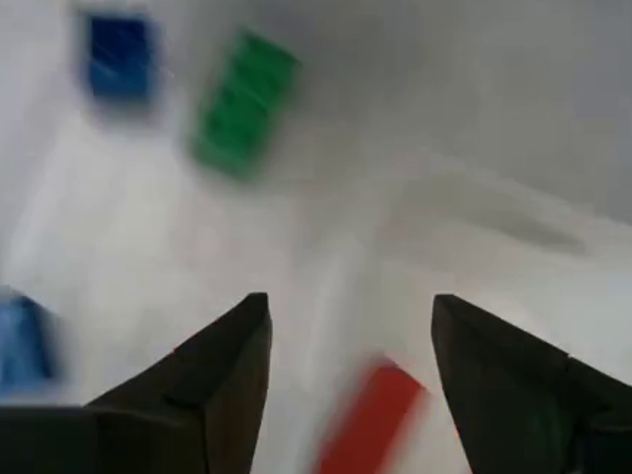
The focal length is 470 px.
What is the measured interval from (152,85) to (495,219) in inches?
7.43

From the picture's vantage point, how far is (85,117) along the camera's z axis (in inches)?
8.17

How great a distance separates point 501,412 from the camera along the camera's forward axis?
7.5 cm

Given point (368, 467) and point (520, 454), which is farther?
point (368, 467)

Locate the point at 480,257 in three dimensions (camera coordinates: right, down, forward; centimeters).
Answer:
(8.6, 1.1, 25.3)

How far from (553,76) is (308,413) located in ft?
0.872

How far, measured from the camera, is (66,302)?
183 millimetres

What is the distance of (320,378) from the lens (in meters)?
0.206

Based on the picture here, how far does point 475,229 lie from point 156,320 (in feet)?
0.552

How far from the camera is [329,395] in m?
0.205

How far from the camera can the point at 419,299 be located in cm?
23.3

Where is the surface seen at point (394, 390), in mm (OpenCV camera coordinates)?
(35, 69, 214)

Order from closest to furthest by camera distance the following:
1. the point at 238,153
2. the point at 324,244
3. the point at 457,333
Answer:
the point at 457,333, the point at 238,153, the point at 324,244

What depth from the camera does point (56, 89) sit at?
0.207 metres

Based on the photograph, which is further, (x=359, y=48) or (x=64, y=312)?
(x=359, y=48)

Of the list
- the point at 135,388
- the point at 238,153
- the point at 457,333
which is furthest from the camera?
the point at 238,153

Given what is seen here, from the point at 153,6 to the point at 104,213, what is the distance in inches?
4.51

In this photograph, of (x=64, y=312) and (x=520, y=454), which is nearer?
(x=520, y=454)

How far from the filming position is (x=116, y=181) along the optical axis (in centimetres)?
20.3

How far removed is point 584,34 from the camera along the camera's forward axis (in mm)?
338

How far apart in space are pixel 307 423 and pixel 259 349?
121 millimetres

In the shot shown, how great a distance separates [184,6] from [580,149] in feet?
0.818

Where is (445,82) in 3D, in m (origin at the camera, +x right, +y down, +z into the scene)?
(0.077, -0.092, 0.283)
